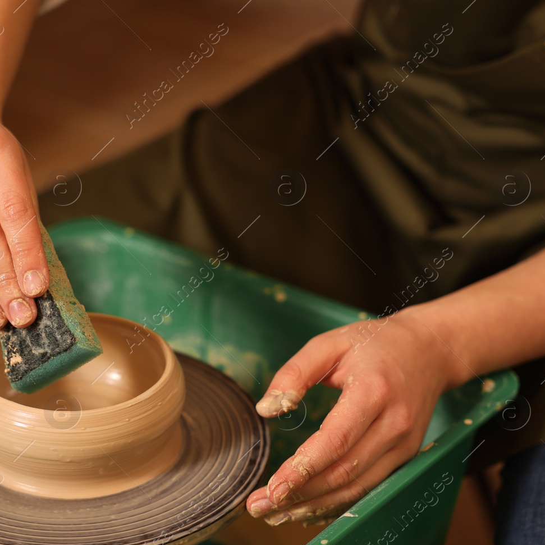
Query: Based on this photo, what's the distance between the teal sponge @ x=49, y=334 and the wet clay bowl @ x=77, y=417?
Options: 0.024 meters | 0.053 meters
Result: 0.053 meters
Query: narrower than 0.1 meters, the teal sponge?
Options: No | Yes
Result: Yes
Query: Sanity check: how long is the teal sponge really?
Options: 0.094 meters | 0.045 meters
Result: 0.094 meters
